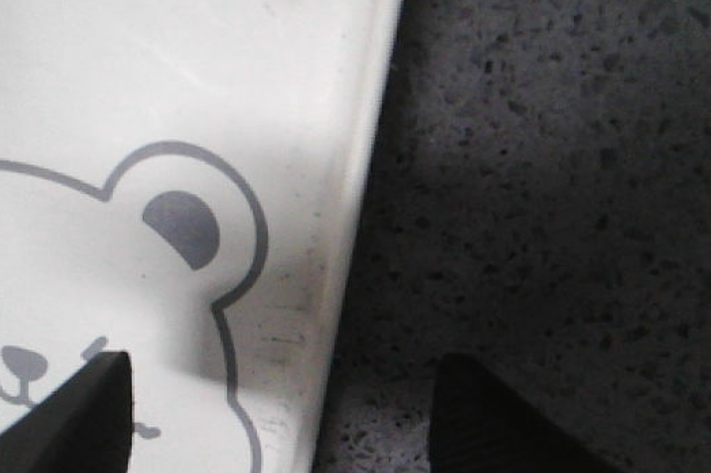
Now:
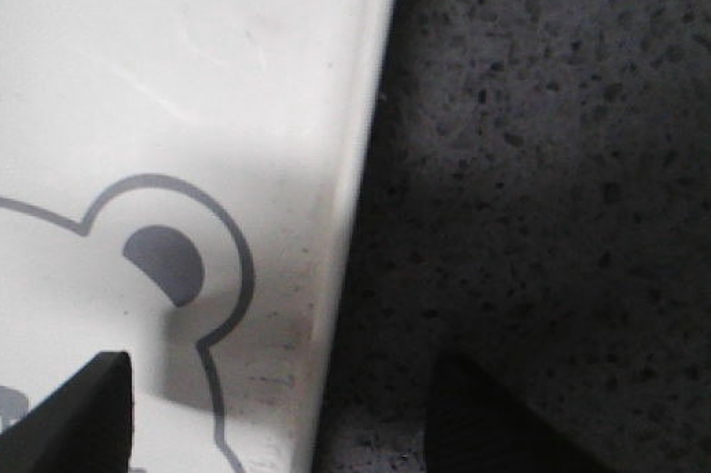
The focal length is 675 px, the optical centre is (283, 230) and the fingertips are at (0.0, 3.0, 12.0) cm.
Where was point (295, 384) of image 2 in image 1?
[305, 345]
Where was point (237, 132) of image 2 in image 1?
[256, 102]
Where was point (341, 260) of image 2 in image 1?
[352, 228]
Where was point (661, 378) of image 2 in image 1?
[653, 336]
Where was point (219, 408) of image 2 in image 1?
[232, 368]
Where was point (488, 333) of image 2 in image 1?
[490, 295]
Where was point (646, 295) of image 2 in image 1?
[640, 256]
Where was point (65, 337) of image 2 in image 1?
[85, 302]
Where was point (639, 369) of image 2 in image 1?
[632, 327]
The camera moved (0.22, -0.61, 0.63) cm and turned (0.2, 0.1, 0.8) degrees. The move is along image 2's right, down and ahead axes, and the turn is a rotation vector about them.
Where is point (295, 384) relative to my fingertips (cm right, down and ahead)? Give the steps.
Match in image 1: (305, 345)
Lens distortion: small
With the camera's turn undone = (305, 345) rotated by (-0.2, -0.1, -0.8) degrees = (305, 347)
Disparity in y = 347 − 384 = -37 px
Pixels from centre = 347 − 230 = 117 px
Depth = (focal length × move down − pixels from centre × move ahead) / disparity = (675 × (-0.61) − 117 × 0.63) / (-37) = (-411.75 − 73.71) / (-37) = -485.46 / (-37) = 13.1 cm
Right of the camera = (x − centre x) × depth / focal length = (295 − 283) × 13.1 / 675 = 0.2 cm
Down from the camera = (y − centre y) × depth / focal length = (384 − 230) × 13.1 / 675 = 3.0 cm
From the fingertips = (right, down, depth) − fingertips = (0.2, 3.0, 13.1) − (0.0, 3.0, 12.0) = (0.2, 0.0, 1.1) cm
Between the fingers? maybe
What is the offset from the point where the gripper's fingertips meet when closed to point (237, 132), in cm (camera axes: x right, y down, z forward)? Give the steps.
Match in image 1: (256, 102)
Lens distortion: small
With the camera's turn undone = (256, 102) rotated by (-0.2, -0.1, -0.8) degrees = (253, 105)
Disparity in y = 105 − 132 = -27 px
Pixels from centre = 105 − 230 = -125 px
Depth = (focal length × move down − pixels from centre × move ahead) / disparity = (675 × (-0.61) − (-125) × 0.63) / (-27) = (-411.75 − (-78.75)) / (-27) = -333 / (-27) = 12.3 cm
Right of the camera = (x − centre x) × depth / focal length = (237 − 283) × 12.3 / 675 = -0.8 cm
Down from the camera = (y − centre y) × depth / focal length = (132 − 230) × 12.3 / 675 = -1.8 cm
From the fingertips = (right, down, depth) − fingertips = (-0.8, -1.8, 12.3) − (0.0, 3.0, 12.0) = (-0.8, -4.8, 0.3) cm
Between the fingers? no
